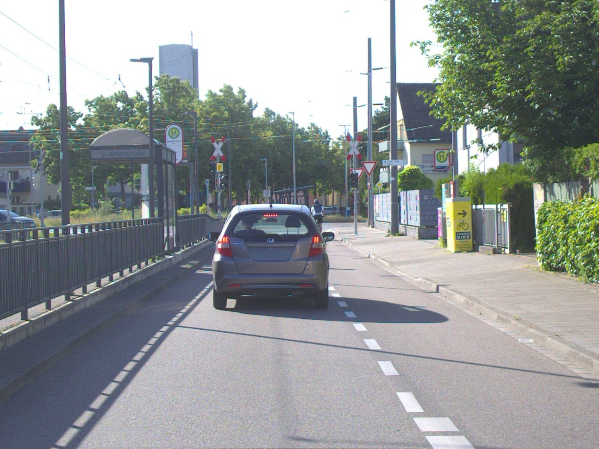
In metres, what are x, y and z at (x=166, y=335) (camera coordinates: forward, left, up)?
(14.66, 1.52, -1.26)

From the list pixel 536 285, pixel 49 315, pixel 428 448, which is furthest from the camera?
pixel 536 285

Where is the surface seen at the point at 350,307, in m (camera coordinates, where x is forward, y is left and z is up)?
(19.08, -0.77, -1.23)

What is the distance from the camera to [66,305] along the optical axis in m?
16.0

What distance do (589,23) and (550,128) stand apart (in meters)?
3.33

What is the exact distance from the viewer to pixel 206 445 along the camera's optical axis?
800 centimetres

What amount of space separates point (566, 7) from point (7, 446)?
62.9ft

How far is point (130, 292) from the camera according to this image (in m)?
20.4

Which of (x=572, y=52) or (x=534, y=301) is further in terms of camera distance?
(x=572, y=52)

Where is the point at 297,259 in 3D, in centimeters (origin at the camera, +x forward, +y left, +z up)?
(1751, 2, -47)

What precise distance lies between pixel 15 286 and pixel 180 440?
5050mm

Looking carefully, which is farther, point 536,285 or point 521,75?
point 521,75

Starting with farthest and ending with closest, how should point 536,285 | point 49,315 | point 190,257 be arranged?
point 190,257 → point 536,285 → point 49,315

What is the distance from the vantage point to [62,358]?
38.7 feet

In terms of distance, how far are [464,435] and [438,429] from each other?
0.77 ft

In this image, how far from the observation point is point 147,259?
24399 millimetres

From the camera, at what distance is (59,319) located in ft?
46.9

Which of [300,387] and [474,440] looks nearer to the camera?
[474,440]

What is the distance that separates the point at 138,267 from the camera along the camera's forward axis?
22818 mm

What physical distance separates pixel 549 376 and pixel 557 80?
14.5 m

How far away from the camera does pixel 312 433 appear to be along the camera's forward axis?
336 inches

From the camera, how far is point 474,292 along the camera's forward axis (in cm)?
2069

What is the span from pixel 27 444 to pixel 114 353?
16.0ft
